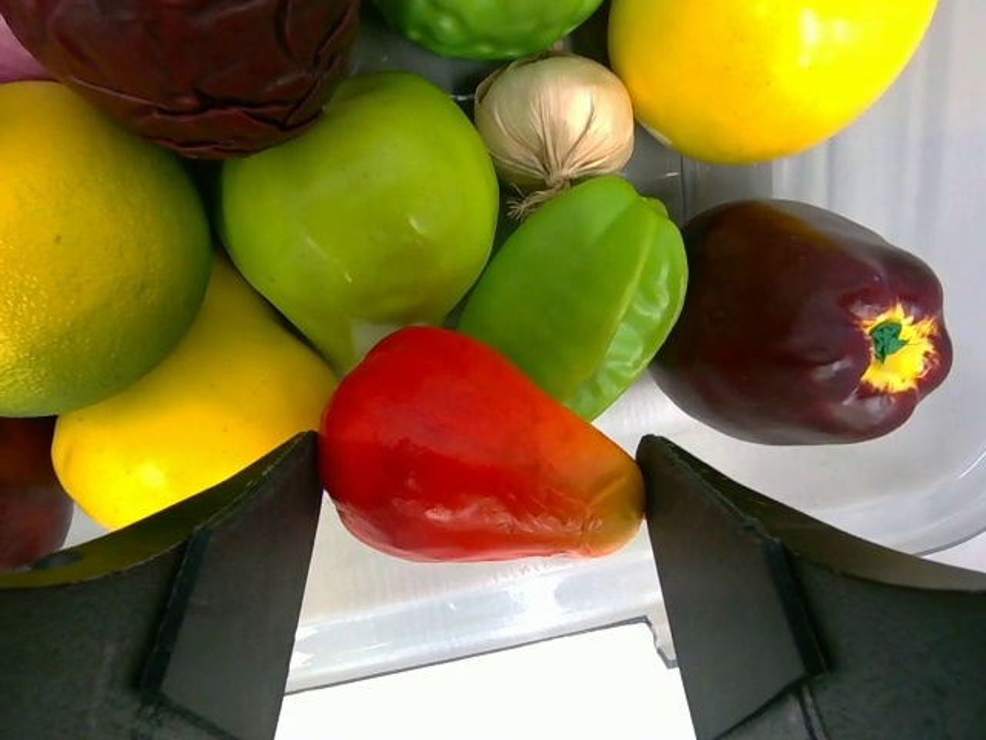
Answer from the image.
> How far from the red fruit located at (450, 461) is the dark red apple located at (36, 504)?
A) 5 inches
B) 9 inches
C) 17 inches
A
> Quick check: the red fruit located at (450, 461) wider than 1 inch?
A) Yes
B) No
A
> What is the depth value of the red fruit located at (450, 461)?
A) 2 inches
B) 5 inches
C) 9 inches
B
